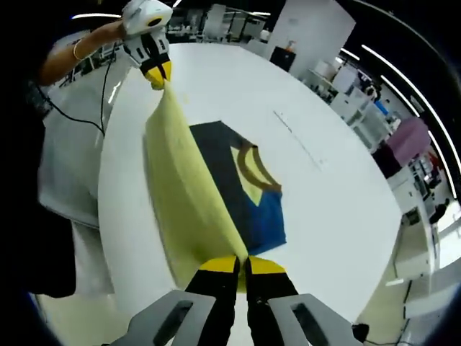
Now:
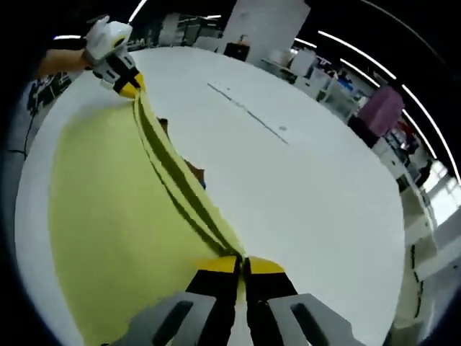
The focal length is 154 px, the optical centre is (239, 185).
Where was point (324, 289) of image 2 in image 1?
[327, 255]
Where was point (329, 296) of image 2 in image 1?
[329, 260]
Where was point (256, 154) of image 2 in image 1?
[305, 178]
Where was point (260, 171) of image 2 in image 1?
[306, 189]
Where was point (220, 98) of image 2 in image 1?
[284, 129]
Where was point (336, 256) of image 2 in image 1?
[336, 242]
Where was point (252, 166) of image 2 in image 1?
[302, 185]
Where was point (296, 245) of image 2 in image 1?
[317, 229]
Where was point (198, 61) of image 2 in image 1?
[259, 77]
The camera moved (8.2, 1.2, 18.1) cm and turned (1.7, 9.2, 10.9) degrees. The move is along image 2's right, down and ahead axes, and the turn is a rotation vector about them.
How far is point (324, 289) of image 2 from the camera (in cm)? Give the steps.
Match in image 1: (327, 255)
Lens distortion: too large to triangulate
Estimated depth: about 12.7 cm
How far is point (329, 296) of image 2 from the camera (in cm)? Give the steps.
Match in image 1: (329, 260)
Lens distortion: too large to triangulate
Estimated depth: about 12.2 cm
